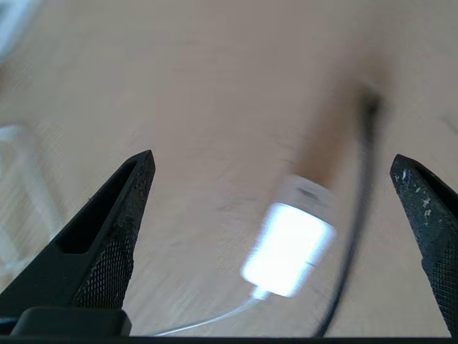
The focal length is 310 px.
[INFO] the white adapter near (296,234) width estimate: 4.6 centimetres
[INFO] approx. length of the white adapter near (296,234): 8.4 centimetres
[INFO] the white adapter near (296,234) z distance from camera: 21.8 centimetres
